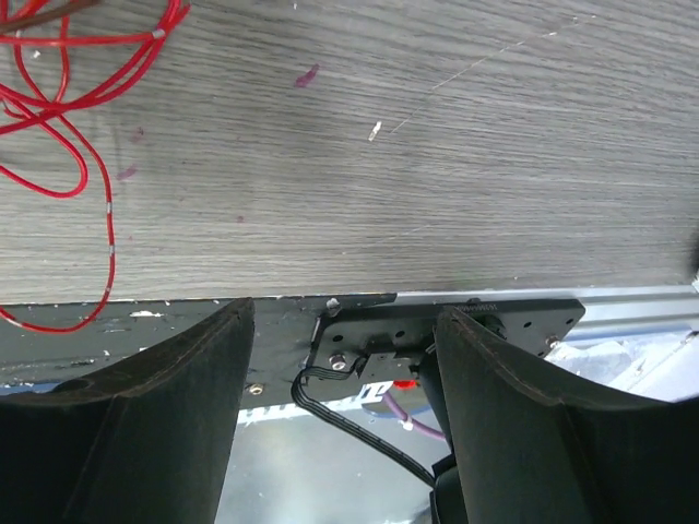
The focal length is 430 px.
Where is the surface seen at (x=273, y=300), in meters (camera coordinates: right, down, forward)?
(-0.040, 0.020, 0.221)

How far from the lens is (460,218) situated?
0.714ft

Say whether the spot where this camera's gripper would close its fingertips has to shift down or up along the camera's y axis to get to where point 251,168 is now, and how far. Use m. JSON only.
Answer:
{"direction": "up", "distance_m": 0.054}

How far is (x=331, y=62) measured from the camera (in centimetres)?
14.6

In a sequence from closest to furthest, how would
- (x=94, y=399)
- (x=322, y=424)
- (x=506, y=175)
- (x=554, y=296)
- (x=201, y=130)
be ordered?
(x=94, y=399) < (x=201, y=130) < (x=506, y=175) < (x=554, y=296) < (x=322, y=424)

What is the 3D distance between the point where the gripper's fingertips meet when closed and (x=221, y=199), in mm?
69

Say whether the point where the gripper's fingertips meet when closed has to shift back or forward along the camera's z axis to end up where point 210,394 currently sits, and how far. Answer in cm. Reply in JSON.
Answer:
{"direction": "back", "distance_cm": 4.4}

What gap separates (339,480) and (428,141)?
14.19 inches

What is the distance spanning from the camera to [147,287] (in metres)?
0.193

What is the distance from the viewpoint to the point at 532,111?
0.602 feet

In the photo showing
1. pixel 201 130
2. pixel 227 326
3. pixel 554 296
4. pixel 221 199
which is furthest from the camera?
pixel 554 296

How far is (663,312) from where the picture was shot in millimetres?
367

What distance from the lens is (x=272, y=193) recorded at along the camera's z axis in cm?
17.7

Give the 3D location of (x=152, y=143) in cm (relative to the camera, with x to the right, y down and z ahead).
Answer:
(-7.0, -4.1, 14.9)

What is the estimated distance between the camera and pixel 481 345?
10.3 cm

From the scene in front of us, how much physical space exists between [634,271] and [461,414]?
25.8 centimetres

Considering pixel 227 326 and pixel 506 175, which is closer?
pixel 227 326

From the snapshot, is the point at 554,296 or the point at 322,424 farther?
the point at 322,424

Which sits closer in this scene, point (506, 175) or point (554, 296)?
point (506, 175)

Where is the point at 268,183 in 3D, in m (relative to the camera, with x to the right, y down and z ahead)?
(-0.034, -0.031, 0.173)

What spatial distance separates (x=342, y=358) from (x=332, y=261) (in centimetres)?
8.3

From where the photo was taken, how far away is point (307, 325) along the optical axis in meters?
0.244

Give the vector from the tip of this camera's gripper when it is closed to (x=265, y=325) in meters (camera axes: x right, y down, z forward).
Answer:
(-0.044, 0.017, 0.084)

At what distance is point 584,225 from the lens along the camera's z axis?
0.250m

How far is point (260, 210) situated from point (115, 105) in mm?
65

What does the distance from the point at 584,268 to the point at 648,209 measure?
0.051 meters
